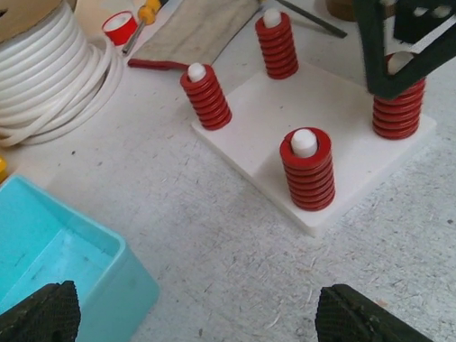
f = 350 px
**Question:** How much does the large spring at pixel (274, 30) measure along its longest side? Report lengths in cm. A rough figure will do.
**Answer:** 6cm.

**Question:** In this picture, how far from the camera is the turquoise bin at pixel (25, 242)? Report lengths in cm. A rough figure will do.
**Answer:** 30cm.

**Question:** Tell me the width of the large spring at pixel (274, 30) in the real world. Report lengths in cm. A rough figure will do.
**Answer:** 3cm.

